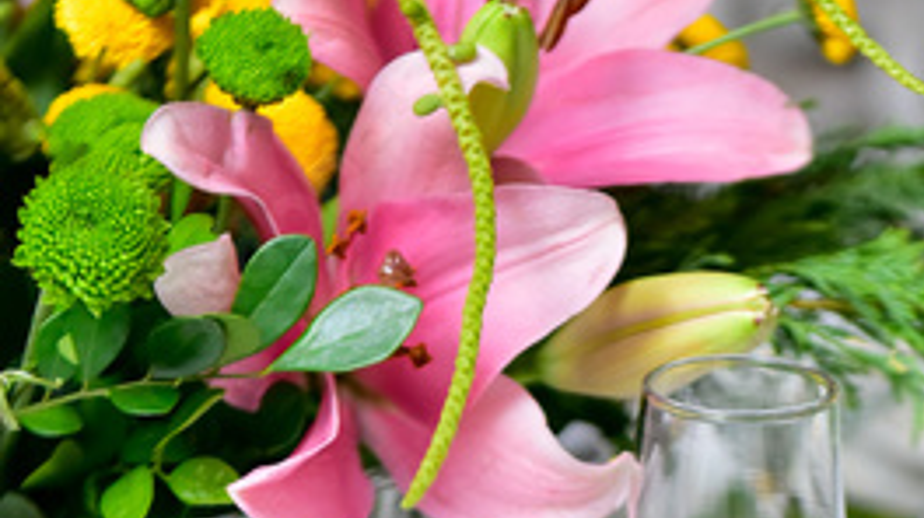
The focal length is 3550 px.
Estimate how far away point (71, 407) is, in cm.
83.9
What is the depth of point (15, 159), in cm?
87.1
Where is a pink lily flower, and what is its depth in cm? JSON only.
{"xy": [579, 29], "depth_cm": 90.6}
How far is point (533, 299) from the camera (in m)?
0.845
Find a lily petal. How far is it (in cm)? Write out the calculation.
Location: (663, 124)
Endpoints: (519, 124), (810, 127)
Span in the image = √((810 − 519)² + (127 − 124)²) = 291 px
True span ≈ 7.2 cm
Depth = focal length × true span / span in the image = 3550 × 7.2 / 291 = 87.8 cm
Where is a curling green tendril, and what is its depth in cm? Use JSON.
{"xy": [474, 180], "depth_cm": 78.7}
